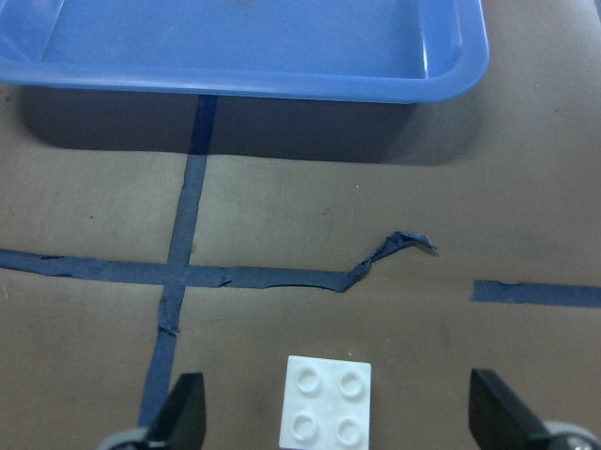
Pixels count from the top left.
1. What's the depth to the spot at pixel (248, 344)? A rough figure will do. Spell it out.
nineteen centimetres
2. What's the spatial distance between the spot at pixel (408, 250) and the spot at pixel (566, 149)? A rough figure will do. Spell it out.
eleven centimetres
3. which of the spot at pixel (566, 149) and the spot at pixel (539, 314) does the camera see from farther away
the spot at pixel (566, 149)
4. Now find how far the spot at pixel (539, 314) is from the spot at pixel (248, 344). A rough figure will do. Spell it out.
thirteen centimetres
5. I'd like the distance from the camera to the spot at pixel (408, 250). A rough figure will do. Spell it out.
twenty centimetres
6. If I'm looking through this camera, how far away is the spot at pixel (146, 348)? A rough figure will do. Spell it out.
eighteen centimetres
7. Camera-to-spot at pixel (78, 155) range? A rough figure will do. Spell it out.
twenty-two centimetres
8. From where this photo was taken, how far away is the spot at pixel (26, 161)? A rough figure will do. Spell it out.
twenty-two centimetres
